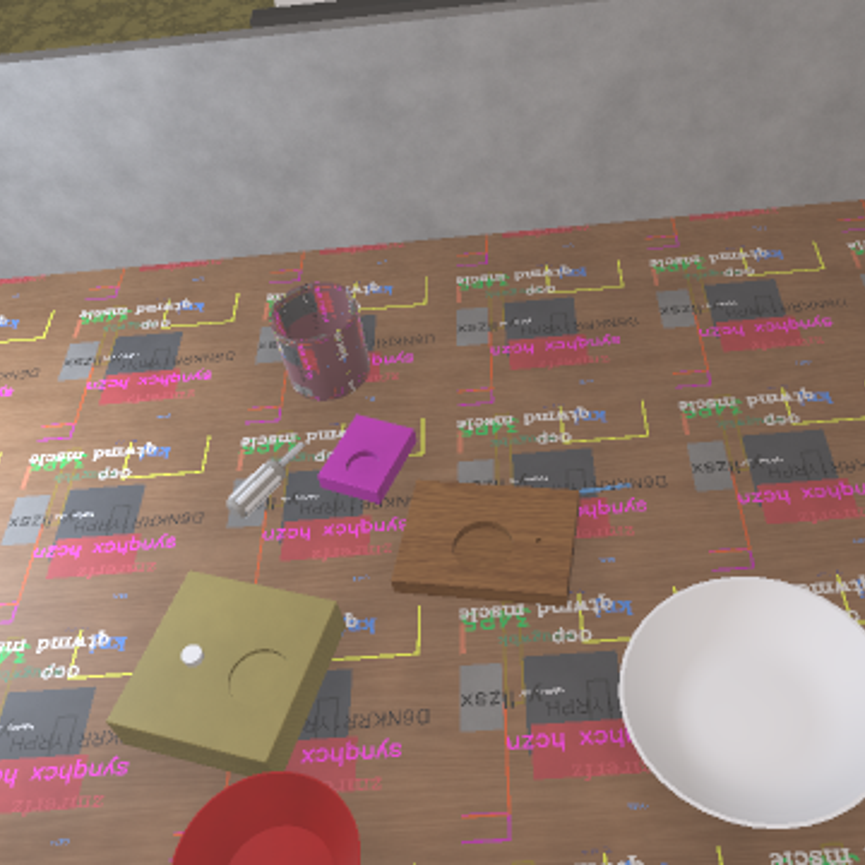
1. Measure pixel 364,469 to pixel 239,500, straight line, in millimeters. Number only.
110
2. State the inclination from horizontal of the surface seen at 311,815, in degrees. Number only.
56
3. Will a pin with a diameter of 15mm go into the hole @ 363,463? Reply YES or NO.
YES
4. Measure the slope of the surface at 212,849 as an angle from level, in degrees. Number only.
57
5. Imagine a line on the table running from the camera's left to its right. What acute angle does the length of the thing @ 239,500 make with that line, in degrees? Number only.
53
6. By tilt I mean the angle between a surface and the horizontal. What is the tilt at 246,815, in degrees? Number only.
57
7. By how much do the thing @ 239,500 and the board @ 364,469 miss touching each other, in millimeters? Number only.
31
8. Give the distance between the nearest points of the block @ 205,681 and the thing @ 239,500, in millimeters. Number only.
75
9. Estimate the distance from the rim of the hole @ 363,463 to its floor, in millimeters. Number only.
7
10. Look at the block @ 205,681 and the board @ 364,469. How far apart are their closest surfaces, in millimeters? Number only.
120
